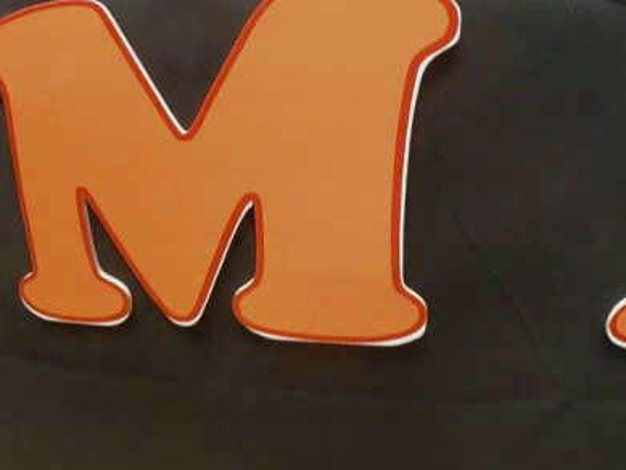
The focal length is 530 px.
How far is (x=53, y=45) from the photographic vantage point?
1.020 ft

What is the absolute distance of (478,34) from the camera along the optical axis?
0.937 feet

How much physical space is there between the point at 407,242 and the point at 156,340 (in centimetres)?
22.7

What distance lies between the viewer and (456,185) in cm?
32.8

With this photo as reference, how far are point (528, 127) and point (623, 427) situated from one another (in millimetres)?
340

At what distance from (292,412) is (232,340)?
0.098 meters

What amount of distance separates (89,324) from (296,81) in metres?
0.283

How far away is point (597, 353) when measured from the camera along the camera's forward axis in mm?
366

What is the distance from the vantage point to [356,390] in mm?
409

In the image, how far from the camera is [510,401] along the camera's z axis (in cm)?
39.6

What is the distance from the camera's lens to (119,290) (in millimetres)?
388

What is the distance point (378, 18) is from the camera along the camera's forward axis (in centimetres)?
28.9

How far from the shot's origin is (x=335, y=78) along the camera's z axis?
1.008ft

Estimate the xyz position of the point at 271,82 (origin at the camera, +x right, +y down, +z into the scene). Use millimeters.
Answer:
(-27, -109, 312)

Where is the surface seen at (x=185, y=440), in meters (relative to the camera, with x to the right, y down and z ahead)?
(-0.132, 0.228, 0.467)

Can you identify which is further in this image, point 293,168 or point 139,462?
point 139,462

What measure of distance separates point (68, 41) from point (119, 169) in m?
0.115

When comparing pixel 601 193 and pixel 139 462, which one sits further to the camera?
pixel 139 462

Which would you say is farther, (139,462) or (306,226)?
(139,462)

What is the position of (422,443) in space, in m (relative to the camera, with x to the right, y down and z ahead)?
(0.099, 0.216, 0.429)

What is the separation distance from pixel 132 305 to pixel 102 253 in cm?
5.4
